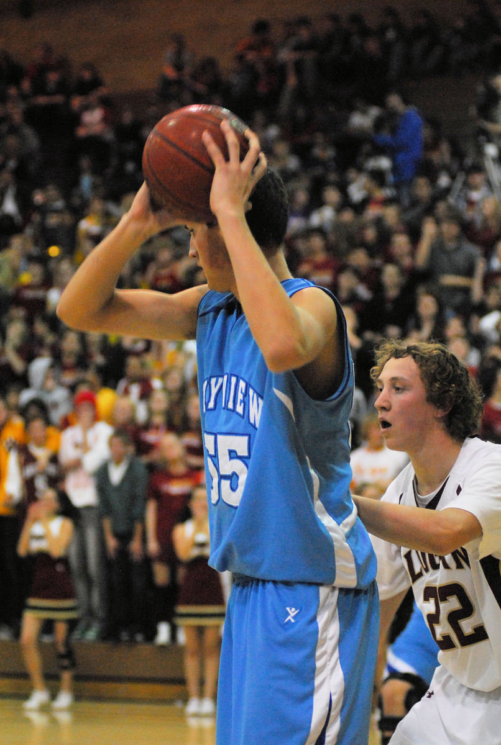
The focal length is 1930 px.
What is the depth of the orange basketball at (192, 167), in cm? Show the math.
Edges: (222, 108), (172, 216)
True size ≈ 27.3 cm
Apparent size = √((222 − 172)² + (216 − 108)²) = 119 px
Depth = focal length × true size ÷ apparent size = 1930 × 27.3 ÷ 119 = 442.8 cm
